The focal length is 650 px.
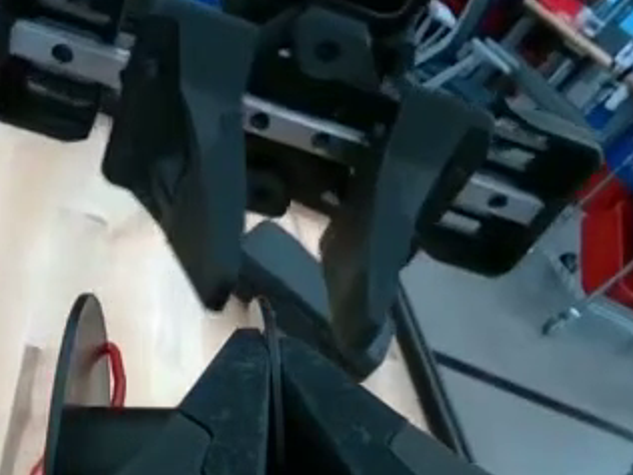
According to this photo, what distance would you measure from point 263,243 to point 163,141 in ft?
1.304

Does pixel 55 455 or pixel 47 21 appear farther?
pixel 47 21

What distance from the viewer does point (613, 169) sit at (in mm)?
3299

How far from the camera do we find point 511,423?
230.4 cm

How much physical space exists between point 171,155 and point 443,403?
1.593ft

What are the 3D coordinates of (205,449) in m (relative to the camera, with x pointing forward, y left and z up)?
(0.065, 0.011, -0.022)

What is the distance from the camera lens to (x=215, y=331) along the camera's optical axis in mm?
508

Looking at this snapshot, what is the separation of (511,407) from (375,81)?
93.06 inches

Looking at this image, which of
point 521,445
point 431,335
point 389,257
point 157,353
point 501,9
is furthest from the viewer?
point 501,9

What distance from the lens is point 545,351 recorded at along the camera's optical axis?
291.7 centimetres

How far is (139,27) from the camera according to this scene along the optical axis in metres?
0.168

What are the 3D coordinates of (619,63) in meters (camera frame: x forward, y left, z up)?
(3.367, -1.414, 0.826)

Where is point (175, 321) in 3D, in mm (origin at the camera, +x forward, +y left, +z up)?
(489, 110, -65)

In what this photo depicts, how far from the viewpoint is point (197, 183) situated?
0.493ft

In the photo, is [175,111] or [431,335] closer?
[175,111]

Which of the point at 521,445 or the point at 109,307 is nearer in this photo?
the point at 109,307

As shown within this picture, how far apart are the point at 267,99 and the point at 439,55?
357.8cm

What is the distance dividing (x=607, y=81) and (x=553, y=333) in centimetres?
136.7

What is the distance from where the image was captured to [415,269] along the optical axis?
9.069 ft

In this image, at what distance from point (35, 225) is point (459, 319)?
233.8cm

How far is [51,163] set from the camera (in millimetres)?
535

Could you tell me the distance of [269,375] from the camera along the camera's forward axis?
8.8 cm

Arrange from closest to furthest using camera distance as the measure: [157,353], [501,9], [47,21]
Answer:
1. [47,21]
2. [157,353]
3. [501,9]
